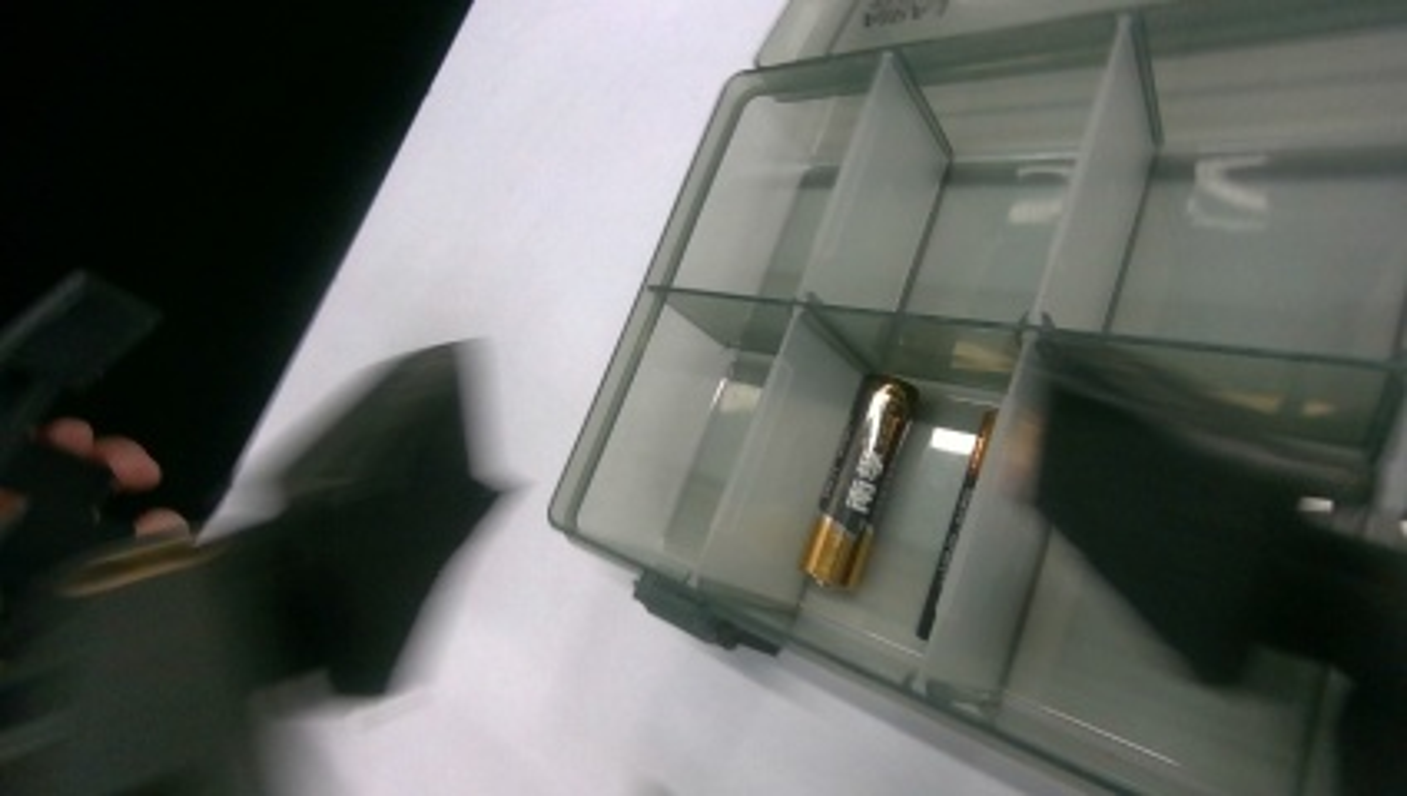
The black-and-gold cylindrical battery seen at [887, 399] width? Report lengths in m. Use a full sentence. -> The true width of the black-and-gold cylindrical battery seen at [887, 399] is 0.013 m.
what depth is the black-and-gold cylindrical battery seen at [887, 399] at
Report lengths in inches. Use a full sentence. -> The black-and-gold cylindrical battery seen at [887, 399] appears at a camera distance of 6.6 in.
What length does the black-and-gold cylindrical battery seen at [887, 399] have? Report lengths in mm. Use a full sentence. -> In the real world, the longest dimension of the black-and-gold cylindrical battery seen at [887, 399] is about 49 mm.
